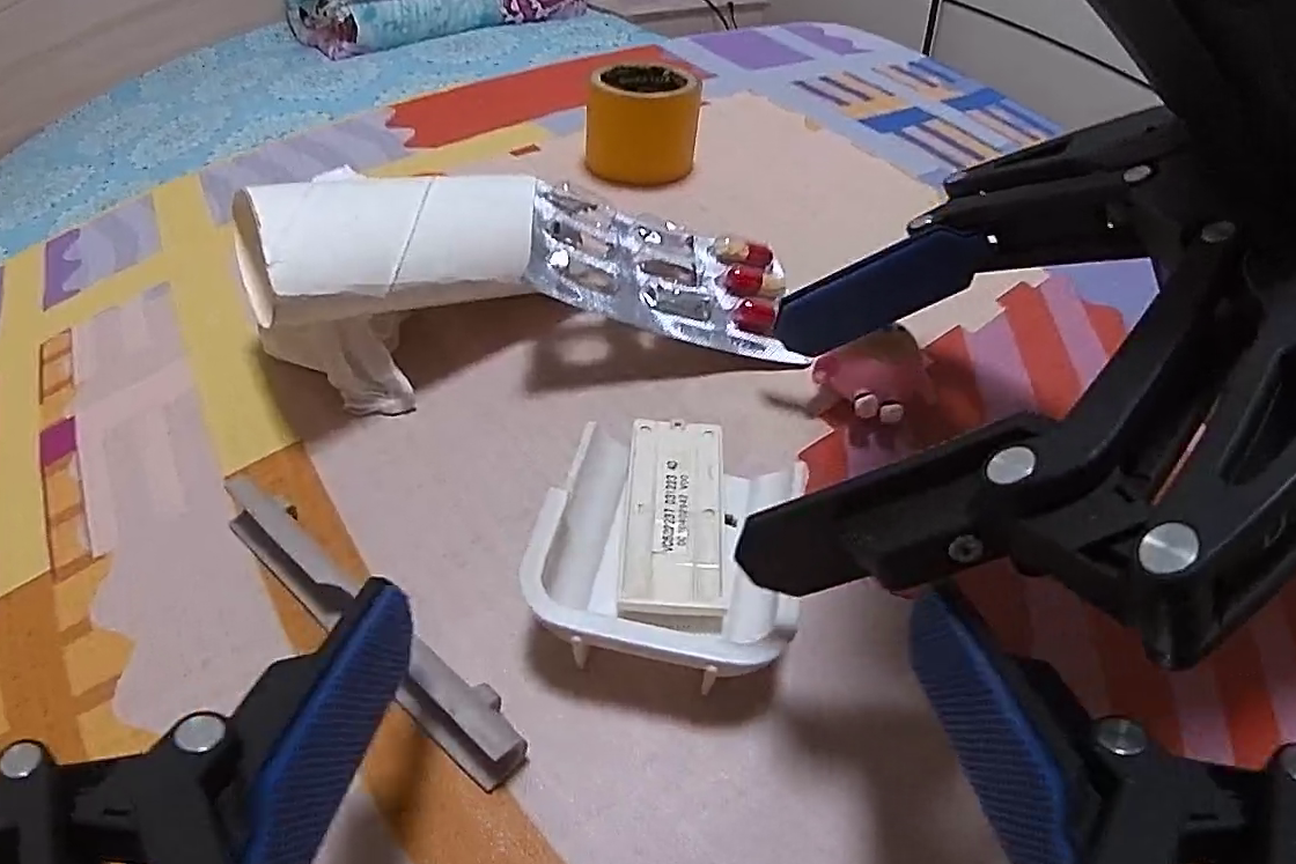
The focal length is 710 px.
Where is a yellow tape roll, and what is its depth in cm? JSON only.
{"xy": [645, 108], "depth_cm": 26.2}
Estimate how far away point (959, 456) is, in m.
0.097
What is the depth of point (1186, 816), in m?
0.053
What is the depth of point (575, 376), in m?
0.205
